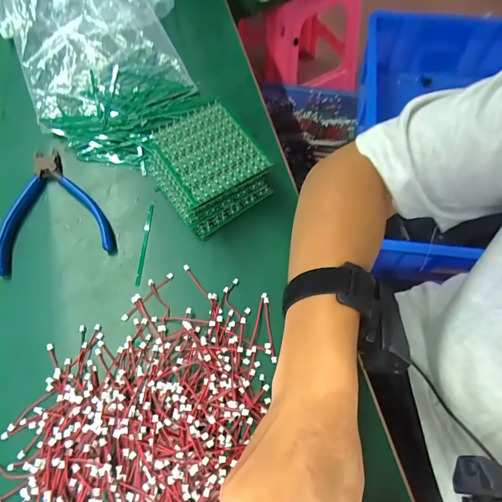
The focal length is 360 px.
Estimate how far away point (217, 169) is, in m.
0.32
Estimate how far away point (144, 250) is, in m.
0.34
